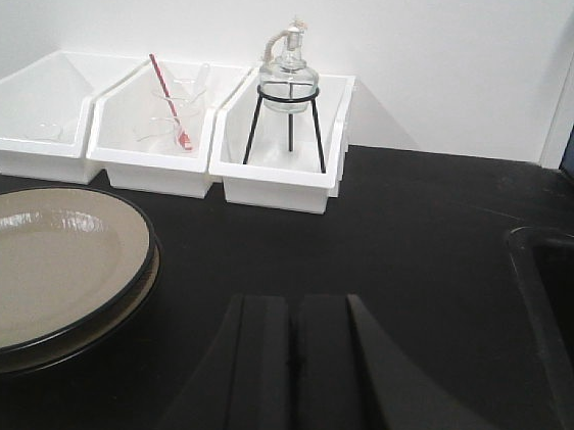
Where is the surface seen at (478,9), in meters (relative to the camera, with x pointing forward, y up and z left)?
(0.669, 0.276, -0.257)

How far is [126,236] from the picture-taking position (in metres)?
0.485

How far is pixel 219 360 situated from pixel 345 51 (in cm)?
69.7

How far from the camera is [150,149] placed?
0.715m

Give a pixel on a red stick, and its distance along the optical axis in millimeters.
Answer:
(173, 109), 747 millimeters

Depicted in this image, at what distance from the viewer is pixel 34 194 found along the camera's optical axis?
0.529 meters

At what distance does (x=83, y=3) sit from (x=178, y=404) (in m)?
0.823

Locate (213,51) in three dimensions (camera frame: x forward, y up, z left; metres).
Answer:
(0.770, 0.251, 0.112)

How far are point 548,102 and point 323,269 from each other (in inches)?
17.14

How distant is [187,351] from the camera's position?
1.491 feet

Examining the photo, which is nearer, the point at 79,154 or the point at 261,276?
the point at 261,276

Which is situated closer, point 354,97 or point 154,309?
point 154,309

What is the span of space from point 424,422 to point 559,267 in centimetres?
56.9

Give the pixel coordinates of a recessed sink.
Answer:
(572, 317)

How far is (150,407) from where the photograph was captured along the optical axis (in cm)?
40.9

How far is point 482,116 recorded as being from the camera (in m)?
0.748

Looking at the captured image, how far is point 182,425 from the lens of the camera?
7.6 cm

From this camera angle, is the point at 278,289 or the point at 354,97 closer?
the point at 278,289

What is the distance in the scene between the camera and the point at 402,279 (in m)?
0.541
